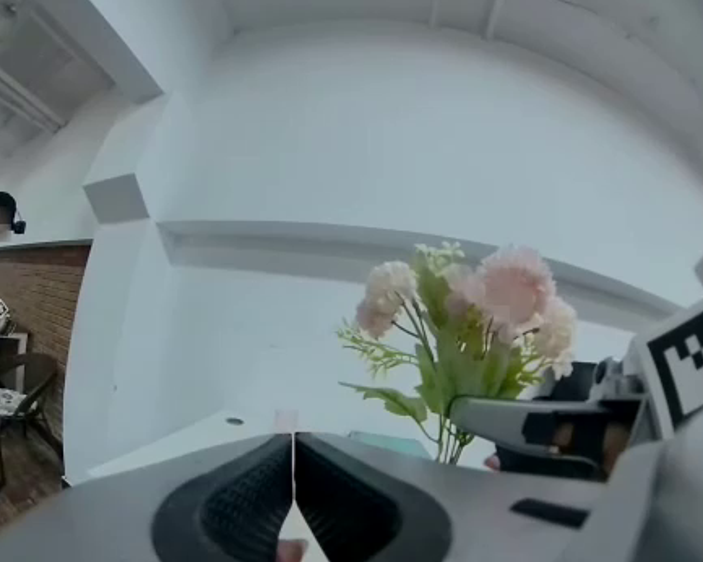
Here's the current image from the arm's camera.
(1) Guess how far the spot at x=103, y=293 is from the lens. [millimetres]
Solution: 707 millimetres
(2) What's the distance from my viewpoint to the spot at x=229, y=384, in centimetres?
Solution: 81.1 centimetres
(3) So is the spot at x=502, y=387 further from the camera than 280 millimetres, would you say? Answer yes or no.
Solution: No
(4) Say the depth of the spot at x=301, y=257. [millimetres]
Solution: 947 millimetres
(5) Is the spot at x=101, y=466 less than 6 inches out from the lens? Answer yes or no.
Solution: No
